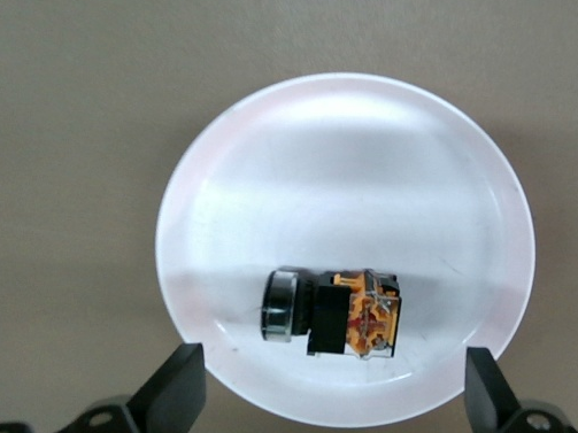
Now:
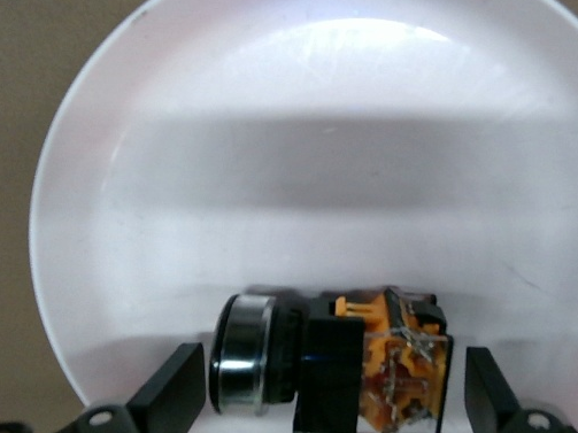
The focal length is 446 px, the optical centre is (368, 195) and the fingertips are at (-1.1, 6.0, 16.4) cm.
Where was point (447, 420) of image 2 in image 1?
[397, 348]
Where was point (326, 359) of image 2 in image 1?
[328, 309]
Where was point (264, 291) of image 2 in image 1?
[291, 269]
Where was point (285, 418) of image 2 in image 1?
[303, 344]
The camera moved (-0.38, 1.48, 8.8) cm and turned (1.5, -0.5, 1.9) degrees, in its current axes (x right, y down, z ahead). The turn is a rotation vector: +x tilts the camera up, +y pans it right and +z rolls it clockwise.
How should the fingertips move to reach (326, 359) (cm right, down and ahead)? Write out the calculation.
Same point in image 1: (328, 309)
Lens distortion: small
Without the rotation = (328, 309) rotated by (-1.5, 0.5, -1.9) degrees = (336, 323)
Parallax in y = 323 - 359 = -36 px
Pixels from centre = 323 - 195 = 128 px
Depth = (focal length · move down - pixels from centre · move ahead) / parallax = (446 · 1.48 - 128 · 8.8) / (-36) = (660.08 - 1126.4) / (-36) = -466.32 / (-36) = 13.0 cm
Right of the camera = (x - centre x) · depth / focal length = (326 - 368) · 13.0 / 446 = -1.2 cm
Down from the camera = (y - centre y) · depth / focal length = (359 - 195) · 13.0 / 446 = 4.8 cm
Offset = (right, down, depth) - fingertips = (-1.2, 4.8, 13.0) - (-1.1, 6.0, 16.4) = (-0.1, -1.2, -3.4) cm
Between the fingers? maybe
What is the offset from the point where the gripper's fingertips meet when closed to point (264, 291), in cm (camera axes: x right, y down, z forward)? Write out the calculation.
Same point in image 1: (291, 269)
Lens distortion: small
Without the rotation = (291, 269) rotated by (-1.5, 0.5, -1.9) degrees = (297, 283)
Parallax in x = 297 - 264 = 33 px
Pixels from centre = 297 - 368 = -71 px
Depth = (focal length · move right - pixels from centre · move ahead) / parallax = (446 · (-0.38) - (-71) · 8.8) / 33 = (-169.48 - (-624.8)) / 33 = 455.32 / 33 = 13.8 cm
Right of the camera = (x - centre x) · depth / focal length = (264 - 368) · 13.8 / 446 = -3.2 cm
Down from the camera = (y - centre y) · depth / focal length = (291 - 195) · 13.8 / 446 = 3.0 cm
Offset = (right, down, depth) - fingertips = (-3.2, 3.0, 13.8) - (-1.1, 6.0, 16.4) = (-2.1, -3.0, -2.6) cm
Between the fingers? no
